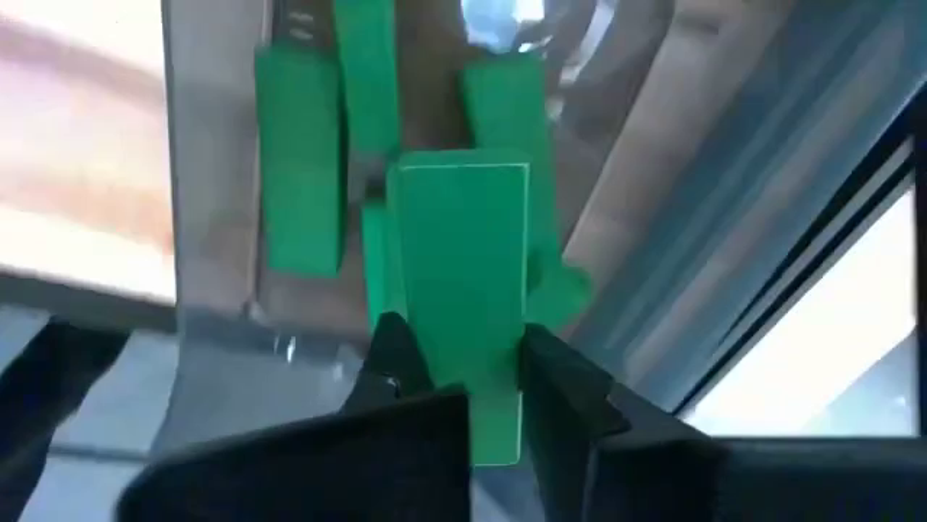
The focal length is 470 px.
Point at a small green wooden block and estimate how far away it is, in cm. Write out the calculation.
Position in the image: (368, 80)
Edges: (344, 79), (396, 76)
Size in the image = √((396 - 344)² + (79 - 76)²) = 52 px
Physical size ≈ 1.4 cm
Distance = focal length · physical size / size in the image = 470 · 1.4 / 52 = 12.7 cm
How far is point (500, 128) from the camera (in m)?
0.141
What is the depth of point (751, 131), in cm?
17.7
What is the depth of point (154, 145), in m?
0.161
